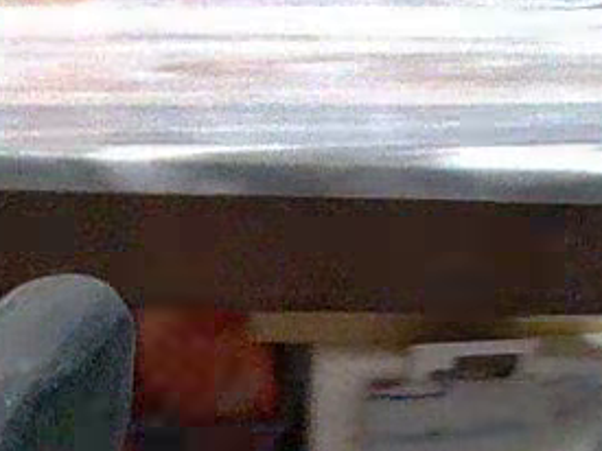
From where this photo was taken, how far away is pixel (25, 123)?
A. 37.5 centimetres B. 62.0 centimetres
A
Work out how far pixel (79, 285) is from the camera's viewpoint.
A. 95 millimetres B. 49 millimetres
A
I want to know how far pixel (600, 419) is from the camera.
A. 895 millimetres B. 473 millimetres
A
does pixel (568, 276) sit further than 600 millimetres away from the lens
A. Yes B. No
B
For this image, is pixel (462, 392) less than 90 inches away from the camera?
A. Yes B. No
A
